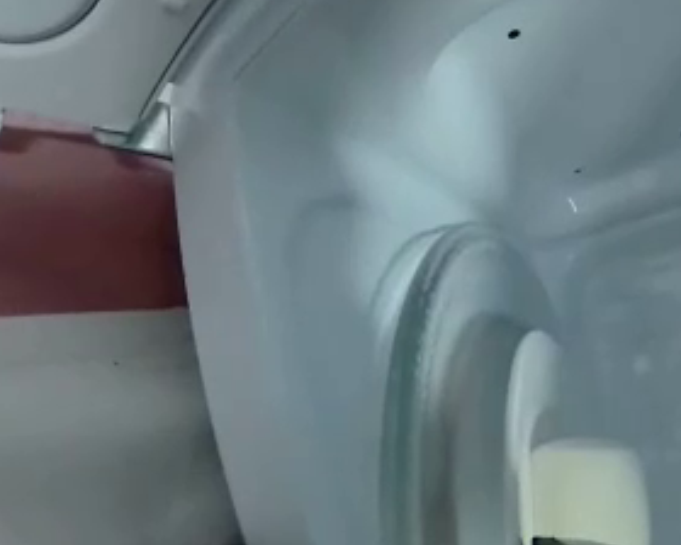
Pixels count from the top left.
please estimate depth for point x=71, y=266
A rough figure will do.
Roughly 9 centimeters from the viewpoint.
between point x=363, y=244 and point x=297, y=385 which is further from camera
I'd go with point x=363, y=244.
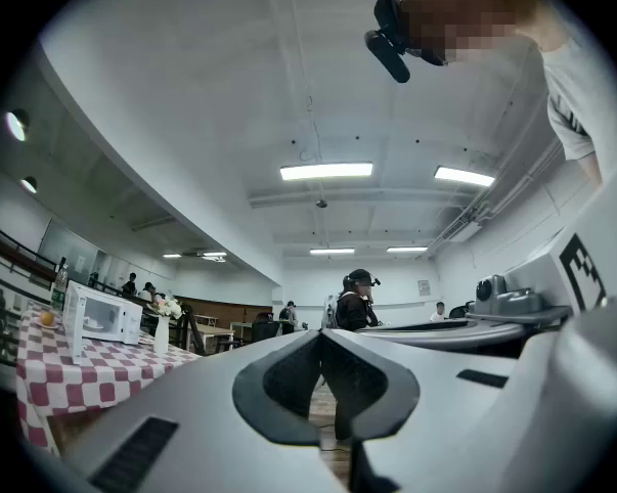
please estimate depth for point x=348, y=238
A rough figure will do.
Roughly 449 centimeters from the viewpoint.
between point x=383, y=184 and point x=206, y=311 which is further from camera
I'd go with point x=206, y=311.
